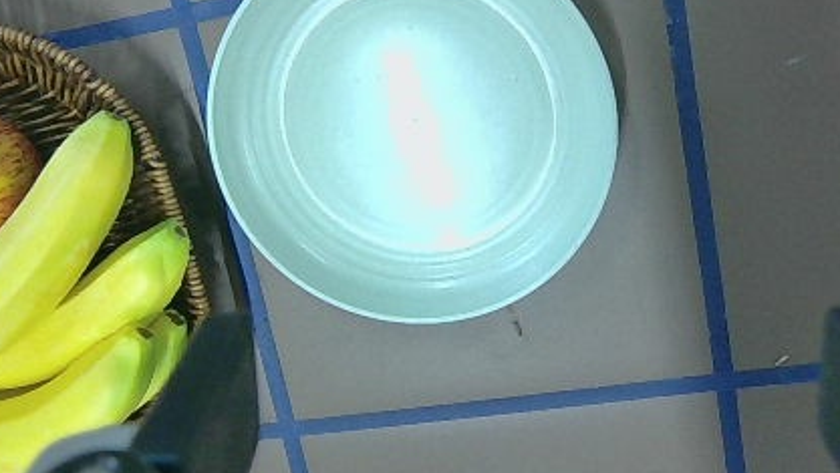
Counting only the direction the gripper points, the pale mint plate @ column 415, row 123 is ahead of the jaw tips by 30.1 centimeters.
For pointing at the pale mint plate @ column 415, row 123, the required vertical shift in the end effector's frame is down.
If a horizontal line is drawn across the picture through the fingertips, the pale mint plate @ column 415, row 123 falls above it.
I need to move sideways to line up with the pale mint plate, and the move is 4.4 centimeters left.
